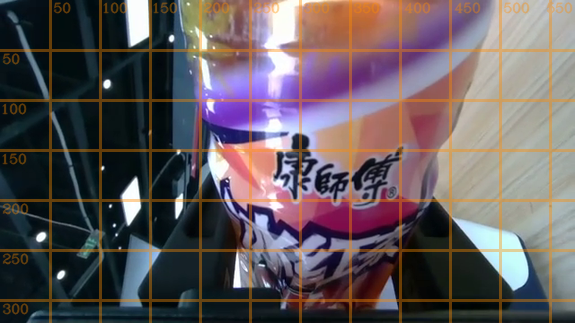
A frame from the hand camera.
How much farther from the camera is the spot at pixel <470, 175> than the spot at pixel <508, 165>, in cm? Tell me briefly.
Approximately 4.0 cm.
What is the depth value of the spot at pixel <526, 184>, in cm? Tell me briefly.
The spot at pixel <526, 184> sits about 18.3 cm away.
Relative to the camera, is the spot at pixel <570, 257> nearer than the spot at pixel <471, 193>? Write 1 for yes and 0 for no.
1
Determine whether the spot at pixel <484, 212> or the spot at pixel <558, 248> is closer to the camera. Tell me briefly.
The nearer one is the spot at pixel <558, 248>.
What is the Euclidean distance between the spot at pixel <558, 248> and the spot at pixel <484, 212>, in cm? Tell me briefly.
Looks like 6.0 cm.
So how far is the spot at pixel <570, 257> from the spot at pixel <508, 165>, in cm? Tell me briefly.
Straight line: 7.0 cm.
